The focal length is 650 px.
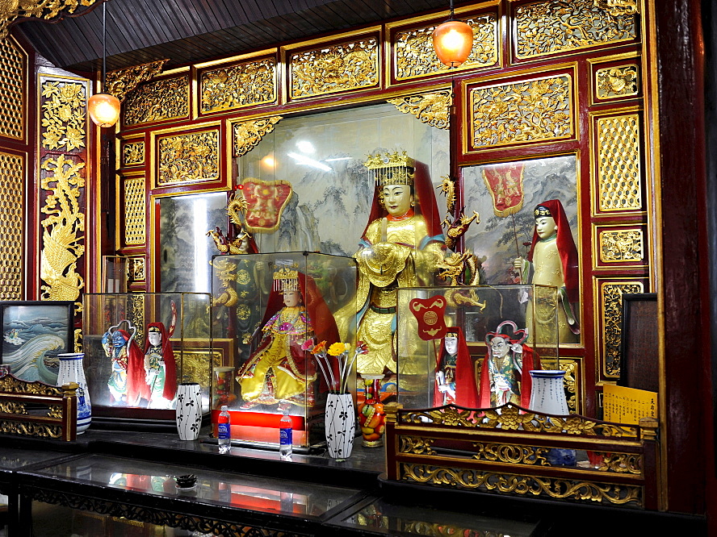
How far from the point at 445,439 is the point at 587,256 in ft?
6.79

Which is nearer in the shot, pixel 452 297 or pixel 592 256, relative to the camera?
pixel 452 297

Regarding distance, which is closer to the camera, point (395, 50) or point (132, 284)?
point (395, 50)

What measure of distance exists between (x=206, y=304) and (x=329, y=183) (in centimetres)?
143

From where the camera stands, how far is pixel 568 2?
4.42 metres

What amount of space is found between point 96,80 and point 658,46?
5.02 metres

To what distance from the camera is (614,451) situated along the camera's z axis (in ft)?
8.21

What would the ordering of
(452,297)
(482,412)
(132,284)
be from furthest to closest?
(132,284) > (452,297) > (482,412)

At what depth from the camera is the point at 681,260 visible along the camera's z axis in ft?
7.63

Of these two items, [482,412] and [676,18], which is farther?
[482,412]

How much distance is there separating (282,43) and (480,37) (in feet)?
5.49

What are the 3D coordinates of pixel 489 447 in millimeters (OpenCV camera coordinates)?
(552, 755, 2708)

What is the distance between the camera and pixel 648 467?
2.43m

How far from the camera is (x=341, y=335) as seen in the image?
3878mm

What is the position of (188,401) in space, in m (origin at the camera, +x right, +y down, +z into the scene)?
(-1.04, 0.81, 3.94)

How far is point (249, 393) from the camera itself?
382 centimetres

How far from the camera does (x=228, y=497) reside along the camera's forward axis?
2.98 m

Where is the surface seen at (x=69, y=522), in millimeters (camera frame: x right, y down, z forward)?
(-1629, 1434, 3647)

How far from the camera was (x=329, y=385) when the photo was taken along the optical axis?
3705 mm

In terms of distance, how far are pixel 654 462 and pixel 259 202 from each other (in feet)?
12.7

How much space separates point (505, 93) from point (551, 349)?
2134 millimetres

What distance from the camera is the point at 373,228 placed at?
504cm

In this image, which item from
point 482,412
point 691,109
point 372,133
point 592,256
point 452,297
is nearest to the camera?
point 691,109
